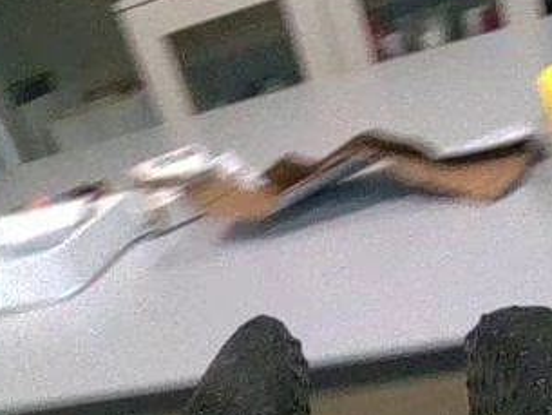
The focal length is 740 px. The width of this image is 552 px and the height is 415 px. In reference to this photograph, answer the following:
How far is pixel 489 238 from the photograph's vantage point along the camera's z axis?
37.4 centimetres

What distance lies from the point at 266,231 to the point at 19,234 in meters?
0.224

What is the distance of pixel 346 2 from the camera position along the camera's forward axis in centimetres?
133.8

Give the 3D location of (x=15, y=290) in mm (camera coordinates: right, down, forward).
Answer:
(-177, 58, 514)

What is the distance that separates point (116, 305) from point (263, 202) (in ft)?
0.381

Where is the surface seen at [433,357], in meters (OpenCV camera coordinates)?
(0.066, 0.063, 0.303)

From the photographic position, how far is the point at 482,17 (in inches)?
52.73

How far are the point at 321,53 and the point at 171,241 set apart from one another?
0.899 metres

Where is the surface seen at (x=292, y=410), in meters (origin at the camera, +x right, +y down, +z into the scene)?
(0.002, 0.023, 0.083)

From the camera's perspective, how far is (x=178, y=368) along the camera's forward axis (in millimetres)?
355

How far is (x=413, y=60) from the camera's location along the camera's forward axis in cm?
89.4

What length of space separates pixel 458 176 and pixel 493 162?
0.027 meters

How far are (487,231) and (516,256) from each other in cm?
3.8

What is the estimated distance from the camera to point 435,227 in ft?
1.341

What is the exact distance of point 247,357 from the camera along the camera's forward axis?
8.7cm

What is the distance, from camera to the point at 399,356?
12.03 inches

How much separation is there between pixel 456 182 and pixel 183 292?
6.96 inches

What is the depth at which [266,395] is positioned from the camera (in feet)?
0.251
